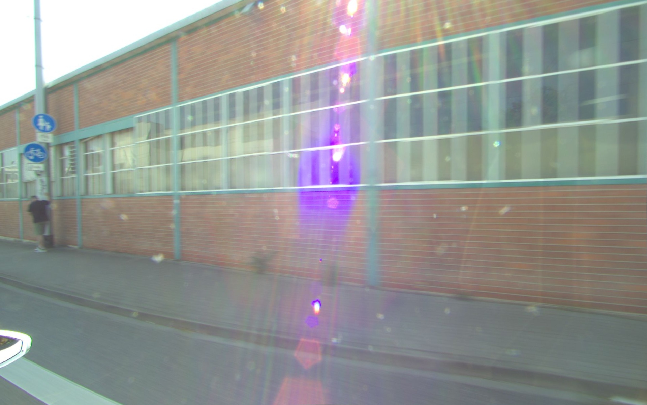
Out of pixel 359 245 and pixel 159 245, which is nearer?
pixel 359 245

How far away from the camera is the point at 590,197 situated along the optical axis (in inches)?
160

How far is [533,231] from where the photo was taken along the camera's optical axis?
4299mm

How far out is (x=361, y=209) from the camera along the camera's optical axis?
532 cm

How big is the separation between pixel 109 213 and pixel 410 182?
8624 millimetres

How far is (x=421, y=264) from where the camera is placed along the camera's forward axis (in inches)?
193

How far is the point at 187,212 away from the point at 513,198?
6.53 meters

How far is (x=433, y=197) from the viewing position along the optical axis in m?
4.82

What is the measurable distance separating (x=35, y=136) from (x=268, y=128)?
11428 mm

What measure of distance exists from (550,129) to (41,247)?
13.3 m

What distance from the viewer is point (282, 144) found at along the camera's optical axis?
7054 millimetres

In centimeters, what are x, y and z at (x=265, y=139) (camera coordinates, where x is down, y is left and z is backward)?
(-148, 128, -731)

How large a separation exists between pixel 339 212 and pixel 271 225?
150 centimetres

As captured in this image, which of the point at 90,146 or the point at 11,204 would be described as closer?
the point at 90,146

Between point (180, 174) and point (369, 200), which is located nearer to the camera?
point (369, 200)

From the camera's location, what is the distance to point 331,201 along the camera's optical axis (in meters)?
5.61

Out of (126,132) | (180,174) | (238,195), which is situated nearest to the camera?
(238,195)

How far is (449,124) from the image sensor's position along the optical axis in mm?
5231

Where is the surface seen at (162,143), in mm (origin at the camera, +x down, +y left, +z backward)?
(-1769, 4560, -9354)

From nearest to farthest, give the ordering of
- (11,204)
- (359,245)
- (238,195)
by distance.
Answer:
(359,245) < (238,195) < (11,204)

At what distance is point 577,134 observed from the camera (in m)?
4.40

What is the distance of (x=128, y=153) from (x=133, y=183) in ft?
3.30

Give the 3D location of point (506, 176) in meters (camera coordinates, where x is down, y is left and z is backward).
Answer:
(-0.45, -2.63, -4.77)
